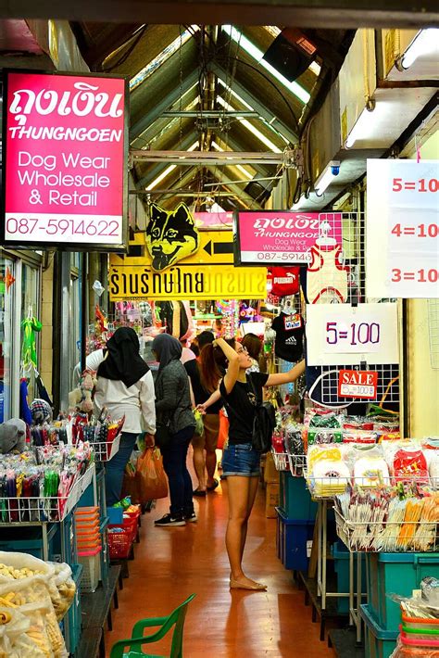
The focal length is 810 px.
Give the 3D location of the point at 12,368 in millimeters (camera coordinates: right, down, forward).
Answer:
(-1632, 310, 6359)

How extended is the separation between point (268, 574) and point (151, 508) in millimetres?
2943

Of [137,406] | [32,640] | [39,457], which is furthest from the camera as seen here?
[137,406]

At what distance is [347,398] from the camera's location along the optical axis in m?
5.88

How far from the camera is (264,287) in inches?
348

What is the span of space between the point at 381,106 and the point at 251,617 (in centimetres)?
330

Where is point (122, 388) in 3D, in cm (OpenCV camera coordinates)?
(-80, 50, 670)

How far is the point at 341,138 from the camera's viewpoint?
18.2 ft

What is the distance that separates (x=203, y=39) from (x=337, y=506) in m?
6.50

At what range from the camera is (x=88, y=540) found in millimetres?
5098

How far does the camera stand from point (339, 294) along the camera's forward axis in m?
5.71

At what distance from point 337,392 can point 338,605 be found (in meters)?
1.50

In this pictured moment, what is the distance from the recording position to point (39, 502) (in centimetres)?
364

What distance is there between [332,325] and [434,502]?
2.16 metres

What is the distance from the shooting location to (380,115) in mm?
4773

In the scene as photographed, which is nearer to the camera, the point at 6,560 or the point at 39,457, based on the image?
the point at 6,560

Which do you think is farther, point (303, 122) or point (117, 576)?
point (303, 122)

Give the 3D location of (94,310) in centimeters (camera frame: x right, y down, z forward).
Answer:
(-158, -24, 1024)

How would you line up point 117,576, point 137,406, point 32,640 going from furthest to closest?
point 137,406 > point 117,576 > point 32,640

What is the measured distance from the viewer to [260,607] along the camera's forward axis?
5500 mm

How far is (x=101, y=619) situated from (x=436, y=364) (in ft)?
8.30

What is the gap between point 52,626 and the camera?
9.88ft
